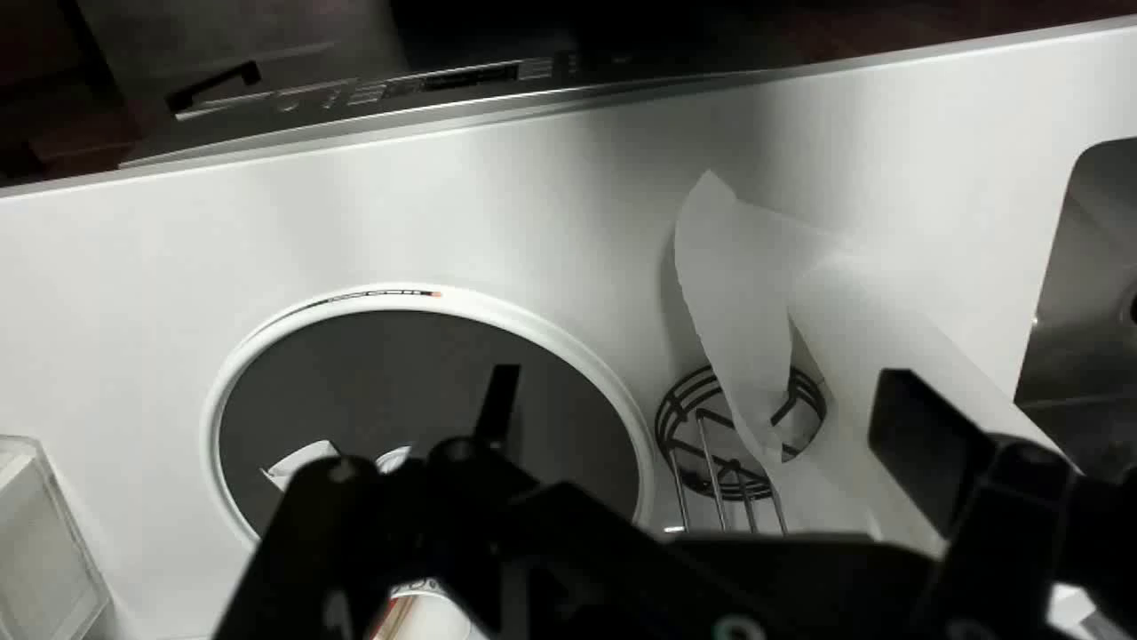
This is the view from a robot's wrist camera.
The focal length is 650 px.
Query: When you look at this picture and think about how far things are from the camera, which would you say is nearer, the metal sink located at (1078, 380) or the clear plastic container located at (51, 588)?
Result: clear plastic container
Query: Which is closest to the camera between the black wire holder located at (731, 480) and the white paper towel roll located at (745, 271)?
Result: white paper towel roll
